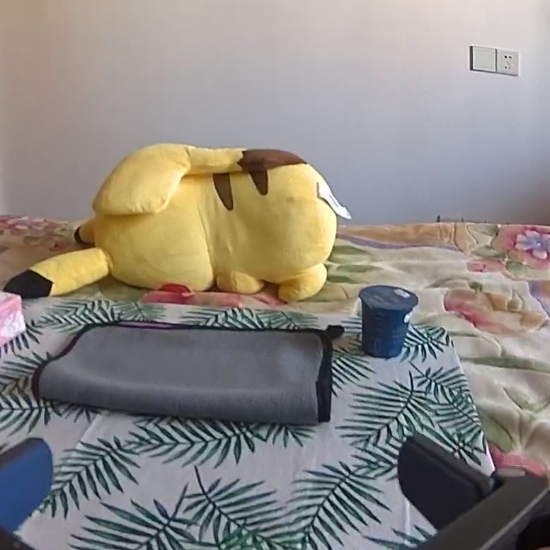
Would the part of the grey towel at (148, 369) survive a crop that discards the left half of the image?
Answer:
No
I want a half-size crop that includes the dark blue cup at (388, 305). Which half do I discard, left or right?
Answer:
Left
